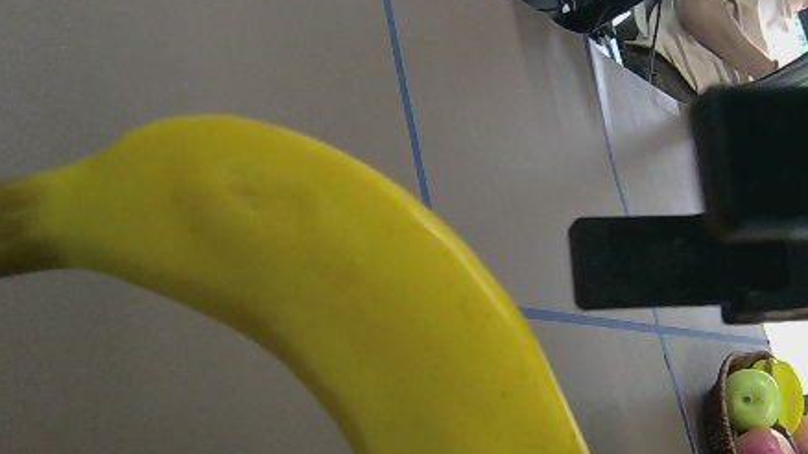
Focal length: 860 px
Q: If the yellow fruit at column 238, row 218 were perfectly sharp in this shot, would any blur on the green apple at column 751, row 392 come from it being behind the focus or in front of the focus?
A. in front of the focus B. behind the focus
A: B. behind the focus
Q: In a swap of the green apple and the yellow fruit at column 238, row 218, is the yellow fruit at column 238, row 218's trip across the image toward the right or left?
A. right B. left
A: A. right
Q: A tight bounding box around the yellow fruit at column 238, row 218 must grow to also include the green apple. Which side edge has to be pushed outward, the right or left one?
A. right B. left
A: A. right
Q: If this photo were mirrored left to right, would the part of the wicker basket at column 718, row 434 end up on the right half?
A. no B. yes
A: A. no
Q: Where would the wicker basket at column 718, row 434 land, top or bottom, once the image is given a quarter-turn counterclockwise?
A. bottom B. top
A: B. top
